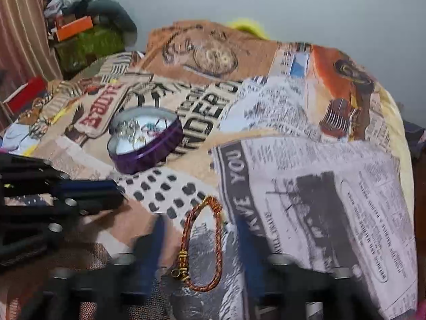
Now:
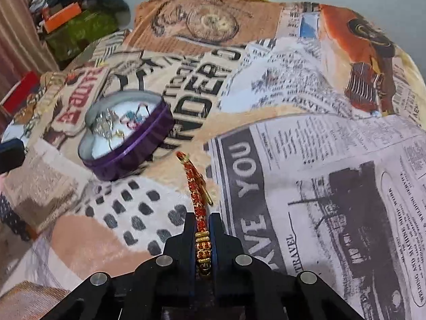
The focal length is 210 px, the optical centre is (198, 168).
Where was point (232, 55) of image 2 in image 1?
[231, 88]
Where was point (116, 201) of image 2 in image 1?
[143, 182]
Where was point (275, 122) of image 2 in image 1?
[259, 140]
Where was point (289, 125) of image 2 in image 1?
[268, 142]
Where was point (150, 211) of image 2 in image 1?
[169, 188]
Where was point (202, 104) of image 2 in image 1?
[205, 124]
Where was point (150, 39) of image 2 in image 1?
[160, 65]
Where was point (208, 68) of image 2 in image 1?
[211, 97]
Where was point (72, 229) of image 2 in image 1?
hidden
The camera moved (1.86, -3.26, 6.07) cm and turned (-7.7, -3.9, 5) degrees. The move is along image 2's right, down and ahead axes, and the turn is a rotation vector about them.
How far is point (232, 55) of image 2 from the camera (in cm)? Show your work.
In image 1: (231, 88)
Lens distortion: too large to triangulate
Estimated depth: about 26.0 cm
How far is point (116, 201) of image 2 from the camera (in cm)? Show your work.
In image 1: (143, 182)
Lens distortion: too large to triangulate
Estimated depth: about 13.8 cm
